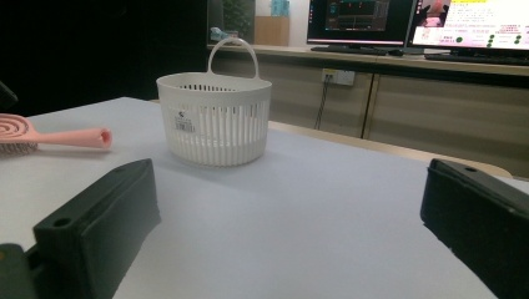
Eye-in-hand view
In a horizontally flipped, selfie-style version of this photo, is the pink hairbrush on the right or left?
=> right
On which side should I place a label so it sits over the pink hairbrush, left or right?
=> left
